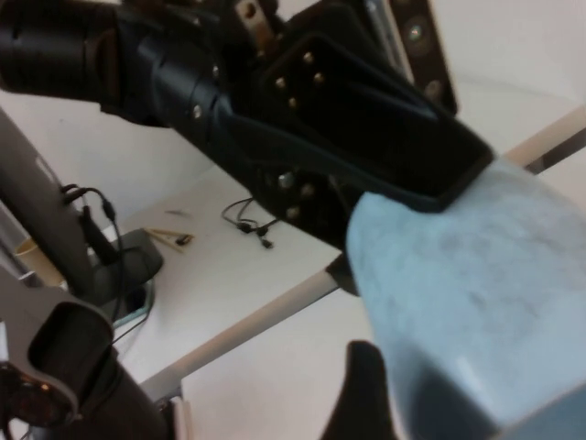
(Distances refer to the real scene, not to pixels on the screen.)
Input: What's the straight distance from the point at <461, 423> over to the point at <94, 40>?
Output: 278mm
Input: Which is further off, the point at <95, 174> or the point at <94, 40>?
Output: the point at <95, 174>
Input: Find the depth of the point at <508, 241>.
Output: 117mm
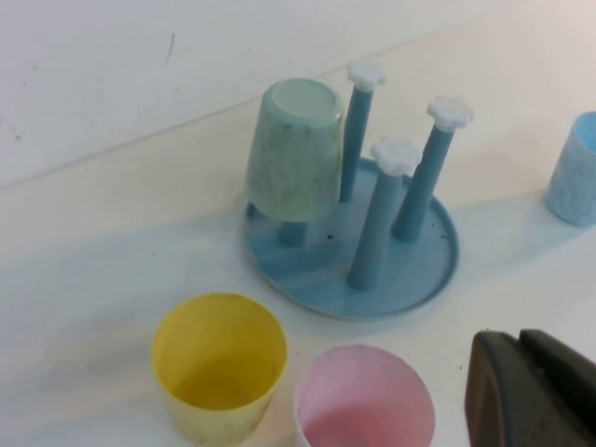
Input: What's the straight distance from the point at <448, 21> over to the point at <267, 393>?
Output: 646mm
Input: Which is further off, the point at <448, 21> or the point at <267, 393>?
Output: the point at <448, 21>
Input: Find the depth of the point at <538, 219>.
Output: 559mm
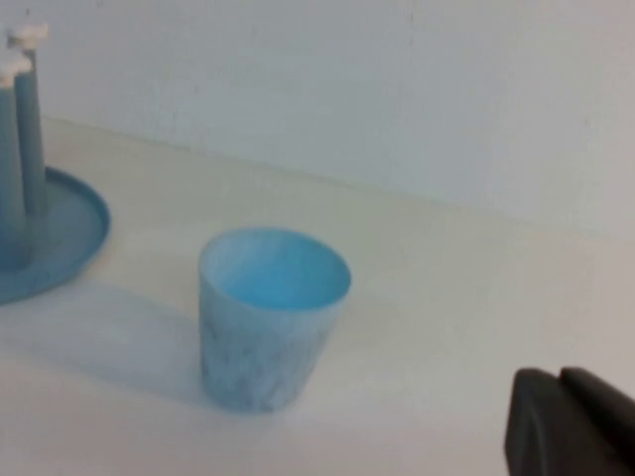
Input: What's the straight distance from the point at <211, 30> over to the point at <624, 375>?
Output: 445mm
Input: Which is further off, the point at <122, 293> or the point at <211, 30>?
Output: the point at <211, 30>
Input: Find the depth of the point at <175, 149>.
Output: 589mm
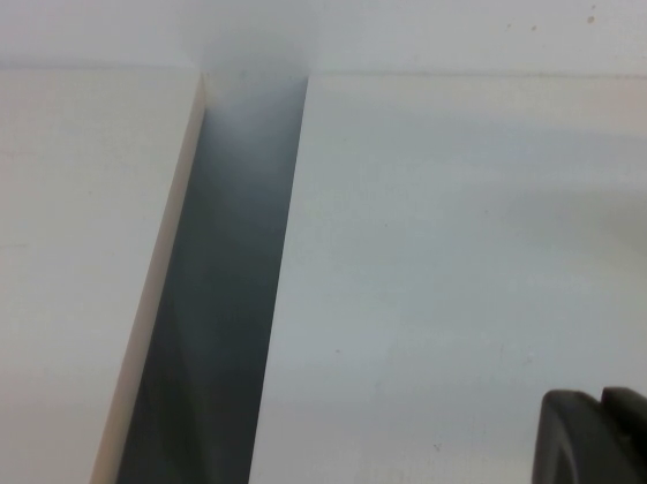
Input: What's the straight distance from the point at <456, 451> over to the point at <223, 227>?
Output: 460mm
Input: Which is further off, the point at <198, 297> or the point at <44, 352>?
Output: the point at <198, 297>
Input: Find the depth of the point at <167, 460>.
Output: 754mm
